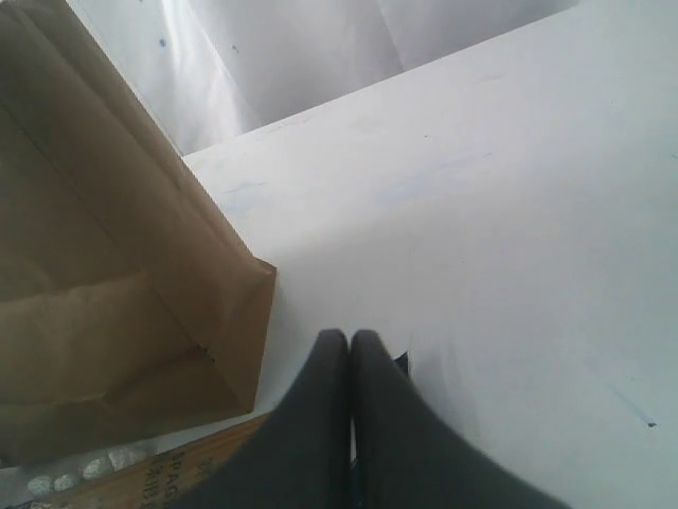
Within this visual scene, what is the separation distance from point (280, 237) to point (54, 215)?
265mm

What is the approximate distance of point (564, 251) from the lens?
1.144 feet

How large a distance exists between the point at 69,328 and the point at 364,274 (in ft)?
0.686

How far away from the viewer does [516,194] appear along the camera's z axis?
0.415 metres

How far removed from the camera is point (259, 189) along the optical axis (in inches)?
24.33

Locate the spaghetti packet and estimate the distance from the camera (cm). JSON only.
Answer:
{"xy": [159, 477], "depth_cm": 31.5}

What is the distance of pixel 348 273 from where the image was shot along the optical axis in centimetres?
42.3

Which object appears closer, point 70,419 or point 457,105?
point 70,419

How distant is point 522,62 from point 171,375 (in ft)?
1.654

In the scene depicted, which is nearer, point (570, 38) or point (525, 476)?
point (525, 476)

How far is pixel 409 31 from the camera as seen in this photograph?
0.764m

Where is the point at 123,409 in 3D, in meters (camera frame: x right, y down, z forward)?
(-0.137, 0.115, 0.340)

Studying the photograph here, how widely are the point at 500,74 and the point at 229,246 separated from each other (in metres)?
0.392

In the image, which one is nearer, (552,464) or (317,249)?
(552,464)

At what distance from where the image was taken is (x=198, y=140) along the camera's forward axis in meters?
0.928

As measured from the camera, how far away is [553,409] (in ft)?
0.879

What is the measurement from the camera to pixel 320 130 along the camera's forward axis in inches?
26.79

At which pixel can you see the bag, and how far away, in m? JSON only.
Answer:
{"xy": [117, 277], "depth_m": 0.285}

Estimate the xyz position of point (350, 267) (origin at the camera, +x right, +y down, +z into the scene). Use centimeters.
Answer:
(1.1, 2.9, 42.8)
